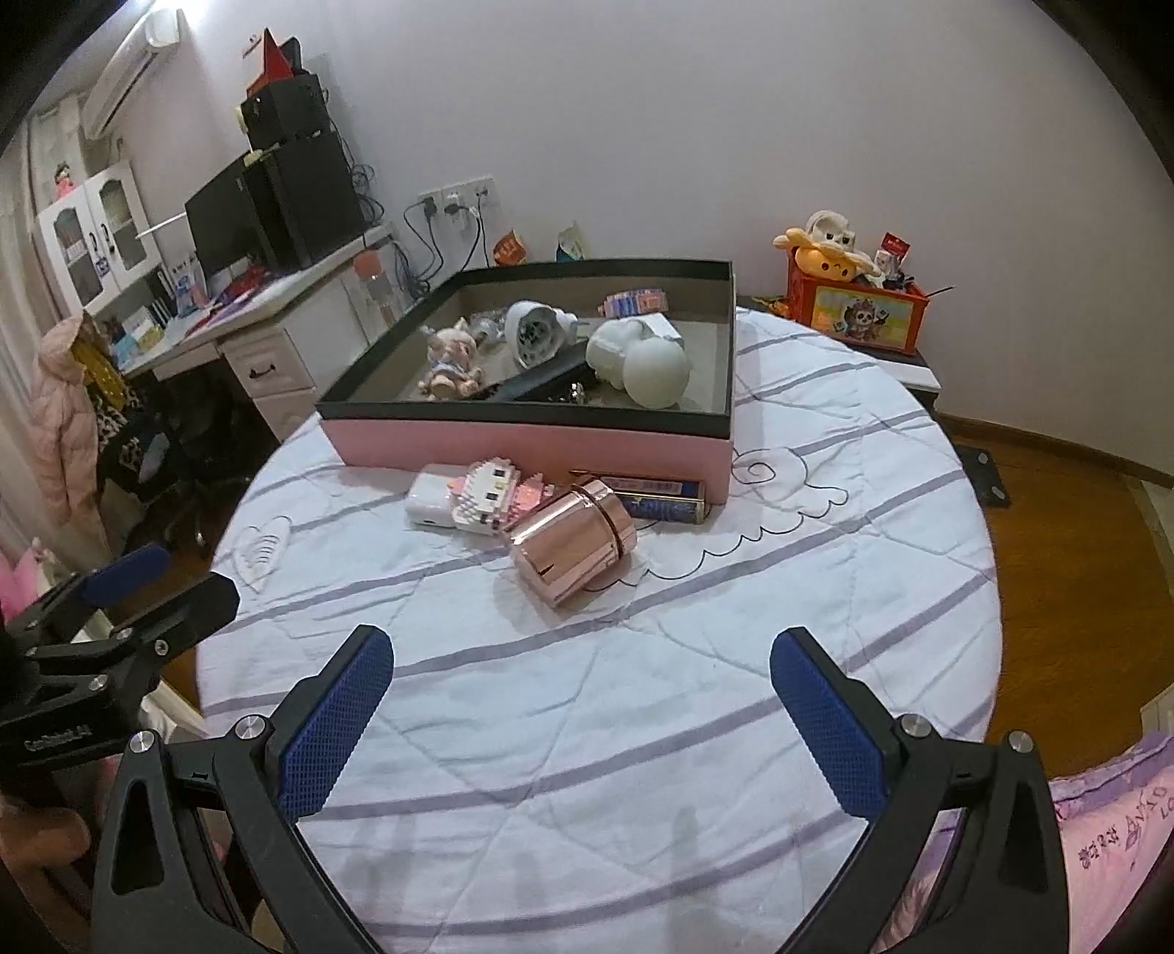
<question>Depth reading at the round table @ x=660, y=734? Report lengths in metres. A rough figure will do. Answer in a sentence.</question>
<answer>Measured from the camera, the round table is 0.17 metres away.</answer>
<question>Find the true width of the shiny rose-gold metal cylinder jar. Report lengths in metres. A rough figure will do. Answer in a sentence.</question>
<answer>The shiny rose-gold metal cylinder jar has a width of 0.06 metres.</answer>
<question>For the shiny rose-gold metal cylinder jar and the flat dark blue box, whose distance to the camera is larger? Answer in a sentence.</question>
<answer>When the shiny rose-gold metal cylinder jar and the flat dark blue box are compared by camera distance, the farther is the flat dark blue box.</answer>
